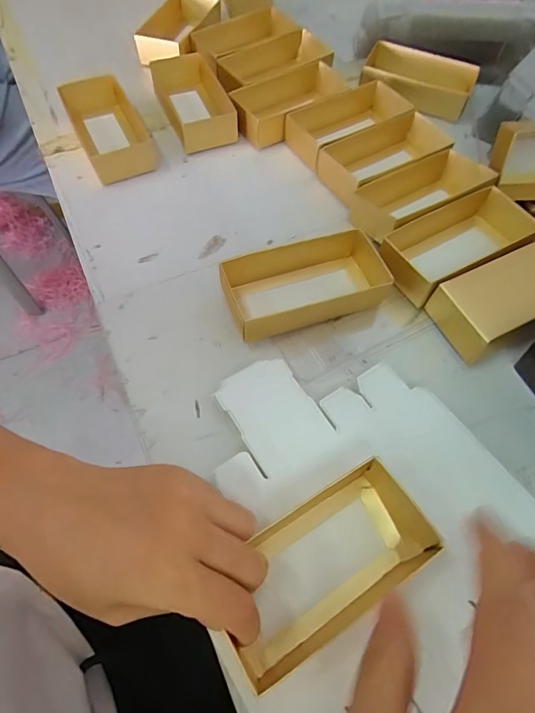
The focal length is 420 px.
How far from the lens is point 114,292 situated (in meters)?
0.34

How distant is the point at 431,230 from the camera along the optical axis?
14.44 inches

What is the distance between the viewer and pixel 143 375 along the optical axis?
307 millimetres

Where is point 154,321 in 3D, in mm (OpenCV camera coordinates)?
(-87, -27, 328)

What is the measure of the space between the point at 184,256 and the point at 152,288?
4.0 cm

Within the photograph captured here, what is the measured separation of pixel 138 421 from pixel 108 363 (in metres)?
0.93

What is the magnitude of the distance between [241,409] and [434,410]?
0.13 metres

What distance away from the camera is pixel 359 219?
39.0 centimetres

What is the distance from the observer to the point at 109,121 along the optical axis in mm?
448

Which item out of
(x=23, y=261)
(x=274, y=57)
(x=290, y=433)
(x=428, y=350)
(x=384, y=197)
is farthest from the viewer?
(x=23, y=261)

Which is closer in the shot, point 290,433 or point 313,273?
point 290,433

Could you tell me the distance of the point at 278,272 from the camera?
0.34 metres

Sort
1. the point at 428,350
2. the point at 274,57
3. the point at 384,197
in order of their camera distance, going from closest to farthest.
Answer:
the point at 428,350, the point at 384,197, the point at 274,57

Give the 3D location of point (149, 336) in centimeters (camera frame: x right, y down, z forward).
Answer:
(-8.9, -1.5, 32.2)

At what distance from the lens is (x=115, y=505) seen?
0.20m

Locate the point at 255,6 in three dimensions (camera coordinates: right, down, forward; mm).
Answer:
(-14, -412, 499)

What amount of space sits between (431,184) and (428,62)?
0.15 m

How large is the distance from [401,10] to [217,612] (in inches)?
23.74

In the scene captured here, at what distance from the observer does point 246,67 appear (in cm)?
47.9

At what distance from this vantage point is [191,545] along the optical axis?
0.615ft

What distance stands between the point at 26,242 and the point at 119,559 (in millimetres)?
1355

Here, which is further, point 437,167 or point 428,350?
point 437,167

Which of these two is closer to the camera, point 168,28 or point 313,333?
point 313,333
